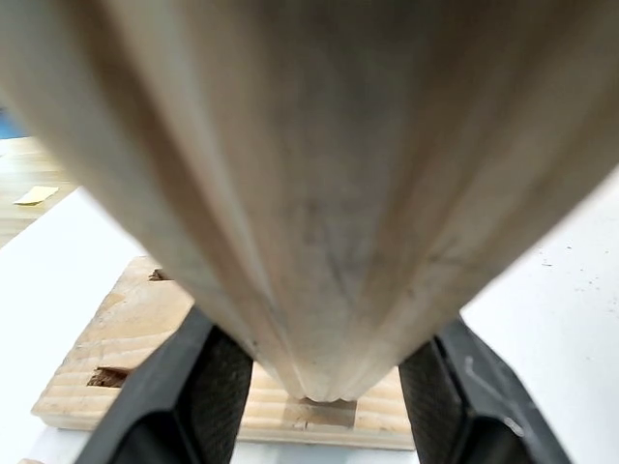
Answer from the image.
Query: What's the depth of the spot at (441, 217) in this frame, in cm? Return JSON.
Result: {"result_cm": 4.5}
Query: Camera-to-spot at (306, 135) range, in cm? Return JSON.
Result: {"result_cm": 3.9}
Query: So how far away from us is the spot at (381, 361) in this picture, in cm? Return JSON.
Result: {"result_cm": 7.3}
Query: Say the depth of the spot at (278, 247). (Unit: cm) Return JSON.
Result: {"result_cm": 5.0}
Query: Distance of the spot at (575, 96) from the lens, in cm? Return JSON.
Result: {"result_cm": 3.5}
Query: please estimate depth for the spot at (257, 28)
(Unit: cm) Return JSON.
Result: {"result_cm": 3.3}
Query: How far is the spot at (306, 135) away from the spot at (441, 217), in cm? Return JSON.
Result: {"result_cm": 2.4}
